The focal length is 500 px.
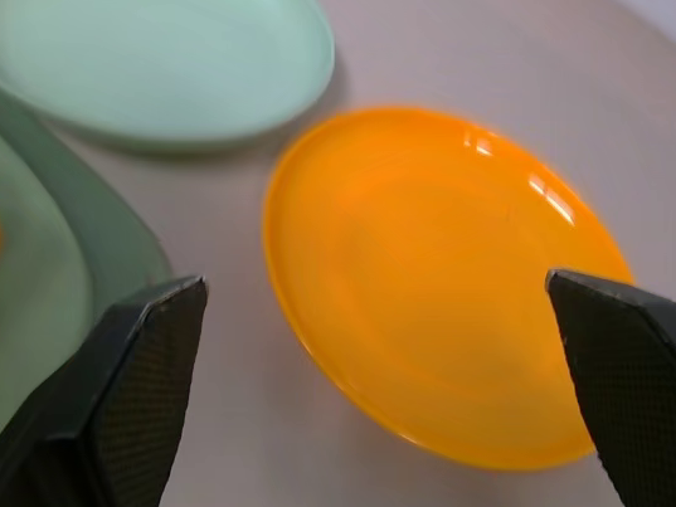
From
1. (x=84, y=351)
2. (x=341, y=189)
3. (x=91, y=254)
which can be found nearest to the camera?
(x=84, y=351)

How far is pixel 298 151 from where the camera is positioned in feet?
0.770

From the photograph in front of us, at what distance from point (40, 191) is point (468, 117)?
0.251 meters

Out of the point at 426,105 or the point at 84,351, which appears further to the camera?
the point at 426,105

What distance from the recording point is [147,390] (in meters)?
0.071

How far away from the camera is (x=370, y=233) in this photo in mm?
246

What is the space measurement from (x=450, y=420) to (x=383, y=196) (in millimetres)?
118

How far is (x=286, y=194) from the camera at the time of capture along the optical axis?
22.5 cm

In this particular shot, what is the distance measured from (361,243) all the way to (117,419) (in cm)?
18.5

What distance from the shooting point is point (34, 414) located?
5.8 centimetres

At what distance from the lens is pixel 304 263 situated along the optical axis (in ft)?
0.711

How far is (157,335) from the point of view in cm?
7.5

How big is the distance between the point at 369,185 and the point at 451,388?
0.364 feet

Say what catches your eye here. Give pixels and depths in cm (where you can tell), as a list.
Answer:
- mint plate (135, 48)
- yellow plate (436, 287): 24.1 cm

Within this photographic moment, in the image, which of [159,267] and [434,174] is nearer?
[159,267]

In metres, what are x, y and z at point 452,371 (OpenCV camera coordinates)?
(0.049, 0.051, 0.215)

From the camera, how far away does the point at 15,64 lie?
0.757 ft

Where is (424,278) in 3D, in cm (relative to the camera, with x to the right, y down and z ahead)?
(4.2, 1.2, 24.2)
